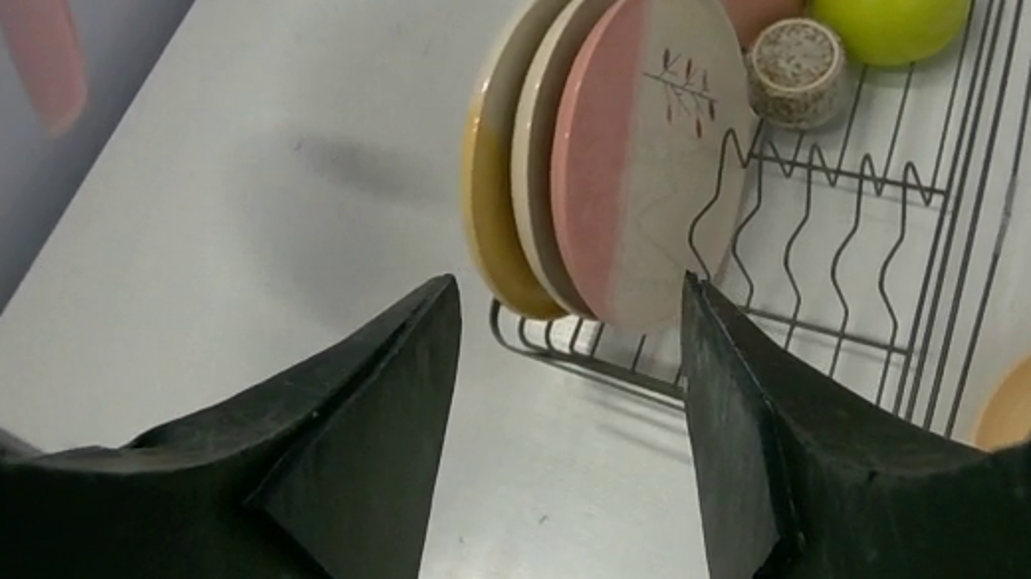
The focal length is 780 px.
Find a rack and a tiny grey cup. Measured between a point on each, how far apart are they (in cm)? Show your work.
Rack: at (871, 227), depth: about 52.3 cm
Tiny grey cup: at (798, 64), depth: about 52.7 cm
Gap across the image: about 12.0 cm
Depth gap = 52.7 - 52.3 = 0.4 cm
Distance = sqrt(gap across the image^2 + depth gap^2) = sqrt(12.0^2 + 0.4^2) = 12.0 cm
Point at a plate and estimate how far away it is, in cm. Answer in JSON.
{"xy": [651, 112], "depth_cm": 44.5}
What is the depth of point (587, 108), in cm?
39.5
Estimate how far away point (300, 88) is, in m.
0.722
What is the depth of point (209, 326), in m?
0.640
